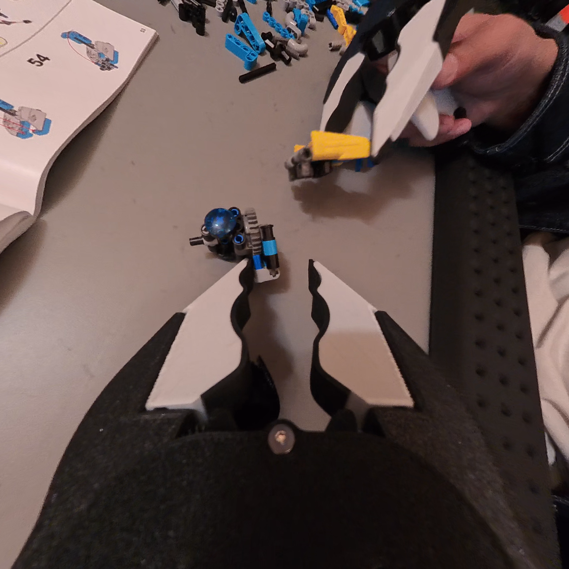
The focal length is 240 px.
Give the depth of the open instruction booklet @ 61,92 relative to the camera. A rough figure will do. Spell it out.
=> Fifteen centimetres.
How far off is the small gear assembly @ 238,238 from whoever took this picture? A rough figure will do. Spell it out.
=> Thirteen centimetres.
Answer this for the image: the grey worktop @ 154,191 closer to the camera than the spot at 240,141? Answer yes or no.
=> Yes.
The spot at 567,560 and the spot at 85,128: which of them is farther from the lens?
=> The spot at 567,560.
Checking: how far is the grey worktop @ 154,191 from the open instruction booklet @ 61,92? A rough figure will do. Spell it out.
=> Eight centimetres.
From this vantage point, how far off is the spot at 360,310? A rough figure will do. Spell it out.
=> Nine centimetres.
Compute the depth of the spot at 150,108 in camera coordinates. A rough figure will do. Spell it out.
=> Seventeen centimetres.
